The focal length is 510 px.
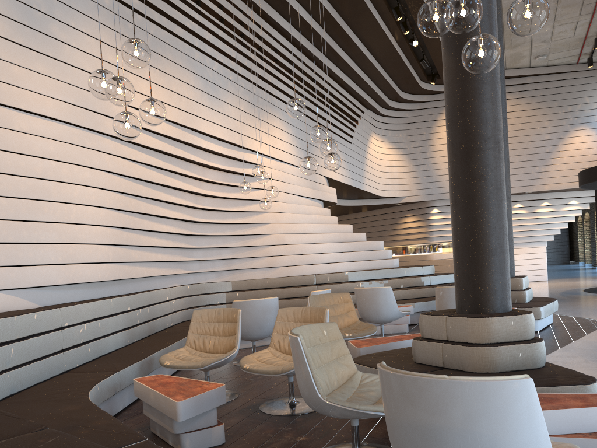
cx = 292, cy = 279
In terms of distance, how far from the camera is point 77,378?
12.7 ft

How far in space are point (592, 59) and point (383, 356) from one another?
13603mm

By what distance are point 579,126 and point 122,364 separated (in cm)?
1480

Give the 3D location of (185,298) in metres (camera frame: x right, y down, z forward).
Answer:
(-1.59, 0.28, 7.60)

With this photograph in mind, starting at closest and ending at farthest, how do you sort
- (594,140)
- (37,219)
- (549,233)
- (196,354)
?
(37,219) < (196,354) < (594,140) < (549,233)

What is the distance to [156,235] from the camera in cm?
624

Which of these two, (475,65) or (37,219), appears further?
(37,219)

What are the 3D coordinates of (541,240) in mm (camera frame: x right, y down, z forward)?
(7892, -1237, 16304)

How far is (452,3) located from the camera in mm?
2252

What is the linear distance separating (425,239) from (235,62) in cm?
1016

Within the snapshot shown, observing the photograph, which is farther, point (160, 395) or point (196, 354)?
point (196, 354)

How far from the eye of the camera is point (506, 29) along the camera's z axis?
11.8 meters

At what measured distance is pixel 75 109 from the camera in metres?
4.68

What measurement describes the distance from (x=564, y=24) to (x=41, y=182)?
40.1ft

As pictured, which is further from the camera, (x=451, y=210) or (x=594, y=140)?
(x=594, y=140)

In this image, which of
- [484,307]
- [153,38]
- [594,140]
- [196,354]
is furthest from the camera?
[594,140]

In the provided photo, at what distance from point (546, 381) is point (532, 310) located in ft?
13.4

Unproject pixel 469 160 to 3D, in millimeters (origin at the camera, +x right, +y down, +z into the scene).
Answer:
(1203, -808, 3492)

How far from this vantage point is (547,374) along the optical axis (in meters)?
3.17

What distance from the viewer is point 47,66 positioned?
14.5ft

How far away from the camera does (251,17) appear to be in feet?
26.7

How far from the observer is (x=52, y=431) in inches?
79.1

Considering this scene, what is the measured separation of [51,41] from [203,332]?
9.46 ft
